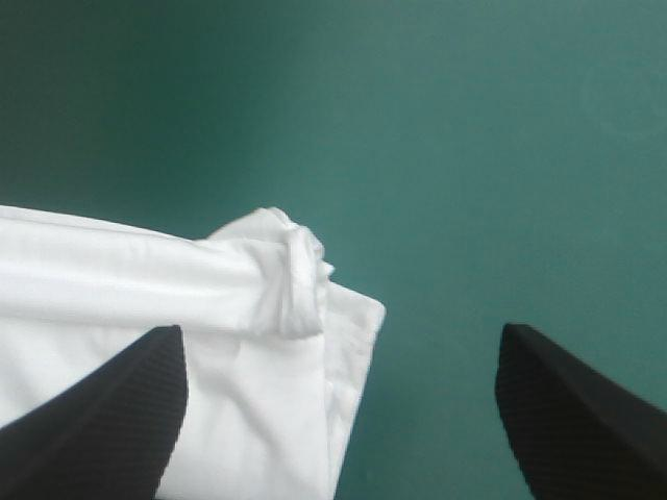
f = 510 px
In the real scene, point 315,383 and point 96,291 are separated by thirteen centimetres, point to point.
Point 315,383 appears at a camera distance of twenty-seven centimetres.
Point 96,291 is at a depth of twenty-eight centimetres.
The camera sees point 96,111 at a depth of thirty-three centimetres.
